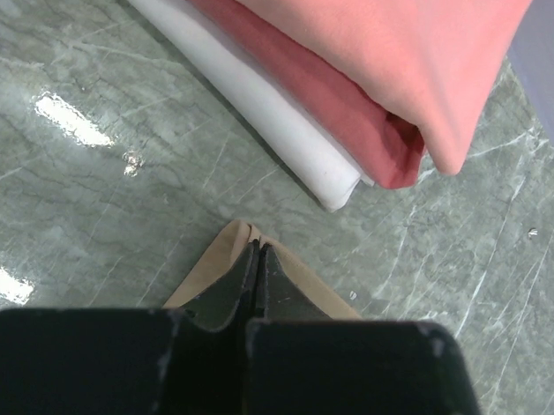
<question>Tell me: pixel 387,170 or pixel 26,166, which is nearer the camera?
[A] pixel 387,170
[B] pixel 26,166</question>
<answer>B</answer>
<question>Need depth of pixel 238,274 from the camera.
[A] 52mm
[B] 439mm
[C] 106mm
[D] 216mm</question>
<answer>C</answer>
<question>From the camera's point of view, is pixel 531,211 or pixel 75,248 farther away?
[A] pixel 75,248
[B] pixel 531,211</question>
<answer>B</answer>
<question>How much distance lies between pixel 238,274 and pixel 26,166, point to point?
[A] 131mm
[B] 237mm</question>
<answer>A</answer>
